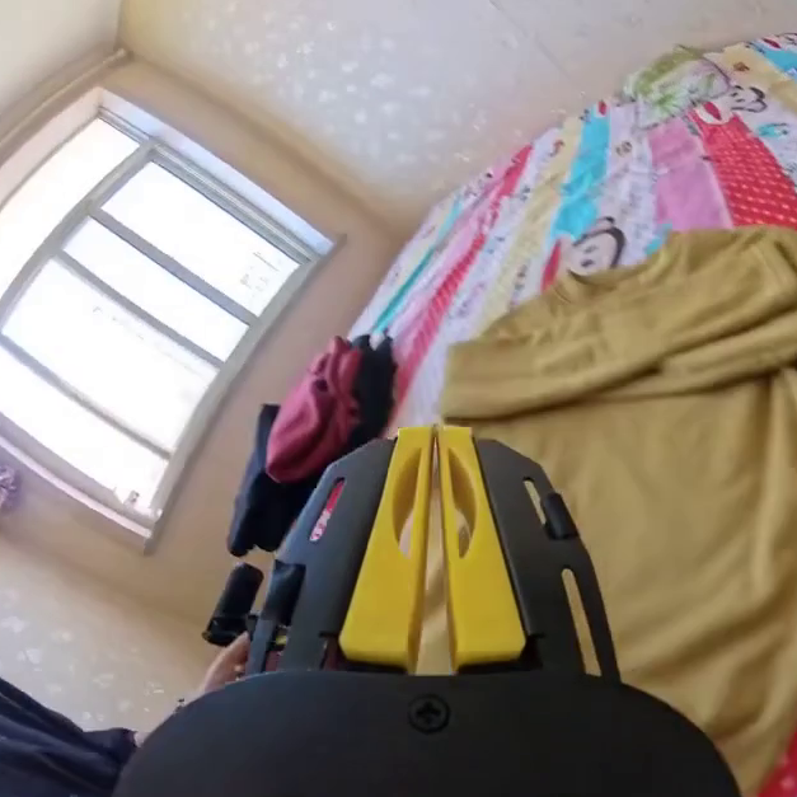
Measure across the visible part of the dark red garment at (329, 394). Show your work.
True size: about 31.3 cm
Edges: (289, 482), (352, 346)
Apparent size = sqrt((352 - 289)^2 + (482 - 346)^2) = 150 px
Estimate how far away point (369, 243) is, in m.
1.823
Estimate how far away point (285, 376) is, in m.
1.673
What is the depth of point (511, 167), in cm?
106.3
